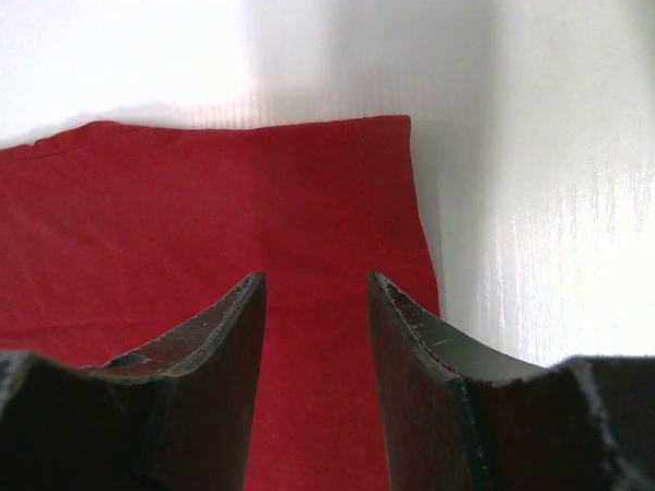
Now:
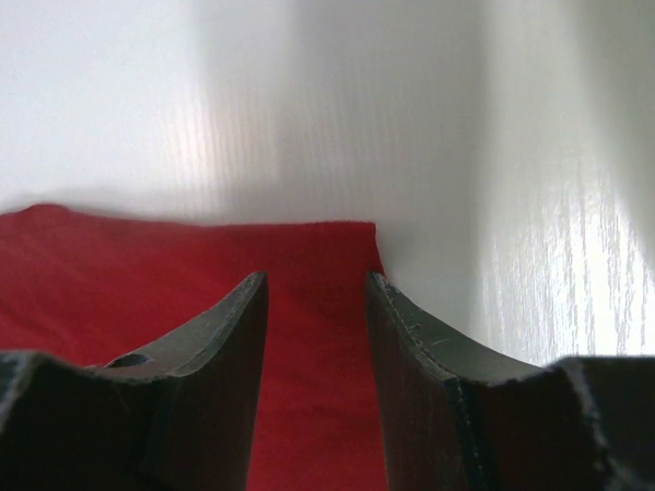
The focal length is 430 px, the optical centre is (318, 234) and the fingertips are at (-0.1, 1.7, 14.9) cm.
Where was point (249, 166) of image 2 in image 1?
[293, 70]
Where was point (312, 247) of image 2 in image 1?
[350, 143]
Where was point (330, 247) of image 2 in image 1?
[367, 142]
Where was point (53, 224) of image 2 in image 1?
[107, 138]
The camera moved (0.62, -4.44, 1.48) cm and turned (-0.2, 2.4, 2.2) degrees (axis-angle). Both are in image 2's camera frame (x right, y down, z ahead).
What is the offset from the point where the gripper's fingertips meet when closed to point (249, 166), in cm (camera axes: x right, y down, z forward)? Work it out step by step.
In image 1: (293, 70)
Lens distortion: small
With the camera's turn undone = (293, 70) rotated by (0.2, -2.4, -2.2) degrees = (268, 69)
Disparity in y = 69 - 166 = -97 px
Pixels from centre = 69 - 234 = -165 px
Depth = (focal length × move down - pixels from centre × move ahead) / disparity = (430 × (-4.44) - (-165) × 1.48) / (-97) = (-1909.2 - (-244.2)) / (-97) = -1665 / (-97) = 17.2 cm
Right of the camera = (x - centre x) × depth / focal length = (249 - 318) × 17.2 / 430 = -2.8 cm
Down from the camera = (y - centre y) × depth / focal length = (166 - 234) × 17.2 / 430 = -2.7 cm
From the fingertips = (right, down, depth) - fingertips = (-2.8, -2.7, 17.2) - (-0.1, 1.7, 14.9) = (-2.7, -4.4, 2.3) cm
Between the fingers? no
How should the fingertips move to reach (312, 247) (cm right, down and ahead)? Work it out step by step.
In image 1: (350, 143)
Lens distortion: small
With the camera's turn undone = (350, 143) rotated by (0.2, -2.4, -2.2) degrees = (328, 141)
Disparity in y = 141 - 247 = -106 px
Pixels from centre = 141 - 234 = -93 px
Depth = (focal length × move down - pixels from centre × move ahead) / disparity = (430 × (-4.44) - (-93) × 1.48) / (-106) = (-1909.2 - (-137.64)) / (-106) = -1771.56 / (-106) = 16.7 cm
Right of the camera = (x - centre x) × depth / focal length = (312 - 318) × 16.7 / 430 = -0.2 cm
Down from the camera = (y - centre y) × depth / focal length = (247 - 234) × 16.7 / 430 = 0.5 cm
From the fingertips = (right, down, depth) - fingertips = (-0.2, 0.5, 16.7) - (-0.1, 1.7, 14.9) = (-0.1, -1.2, 1.8) cm
Between the fingers? no
